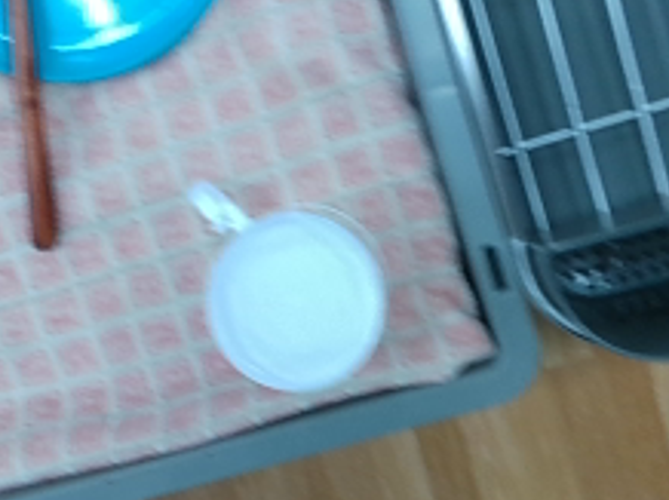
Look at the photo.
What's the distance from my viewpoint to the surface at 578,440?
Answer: Approximately 0.534 meters.
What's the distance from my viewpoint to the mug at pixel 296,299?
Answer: Approximately 0.354 meters.
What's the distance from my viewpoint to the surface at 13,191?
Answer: Approximately 0.434 meters.
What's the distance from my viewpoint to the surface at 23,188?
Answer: Approximately 0.433 meters.
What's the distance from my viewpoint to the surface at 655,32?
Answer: Approximately 0.467 meters.
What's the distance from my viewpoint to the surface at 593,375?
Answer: Approximately 0.528 meters.
